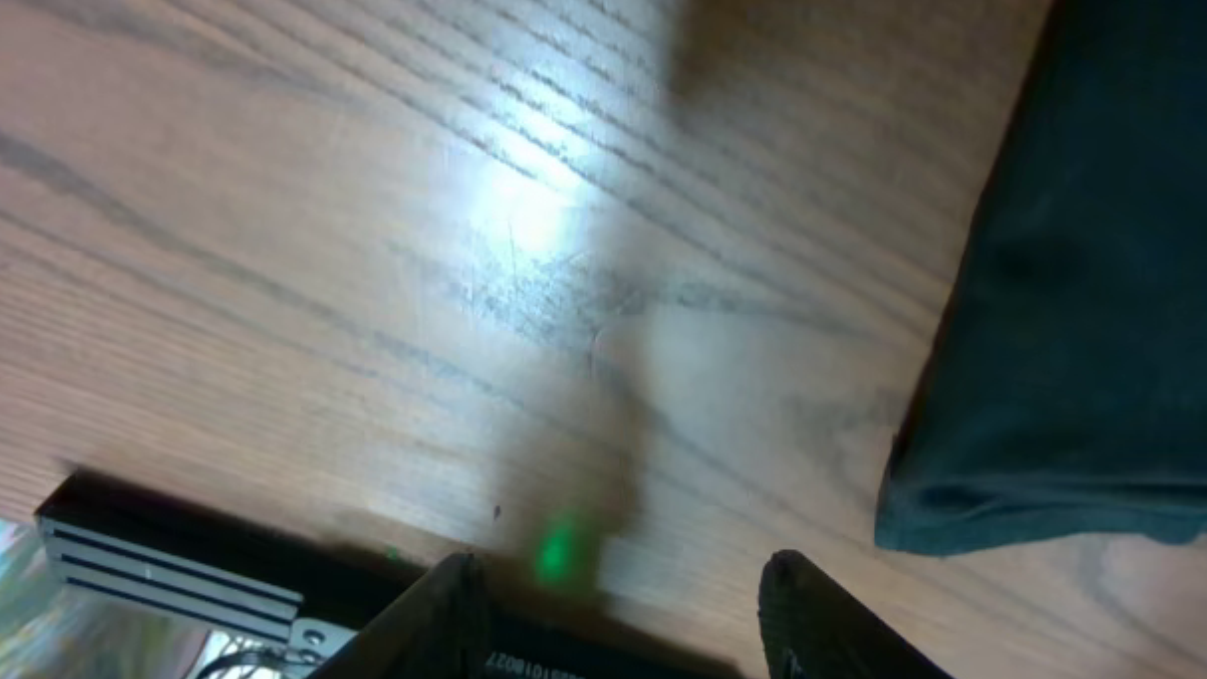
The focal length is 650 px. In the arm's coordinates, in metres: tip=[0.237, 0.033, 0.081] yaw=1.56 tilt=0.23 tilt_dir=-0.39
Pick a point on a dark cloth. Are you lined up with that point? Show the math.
Dark cloth: at (1078, 433)
Spot straight below the gripper: (652, 262)
Error right in the image ≈ 0.125 m
Error up in the image ≈ -0.046 m
Image right, in the arm's axes = (cos(yaw), sin(yaw)) = (cos(1.56), sin(1.56)) = (0.011, 1.000)
Image up, in the arm's axes = (-sin(yaw), cos(yaw)) = (-1.000, 0.011)
Move = error right × image right + error up × image up = 0.125 × (0.011, 1.000) + (-0.046) × (-1.000, 0.011) = (0.047, 0.124) m
New position = tip + move = (0.237, 0.033) + (0.047, 0.124) = (0.284, 0.157) m
Distance to move = √(0.047² + 0.124²) = 0.133 m
Lined up (within 0.02 m)? 0.133 ≥ 0.02, so no
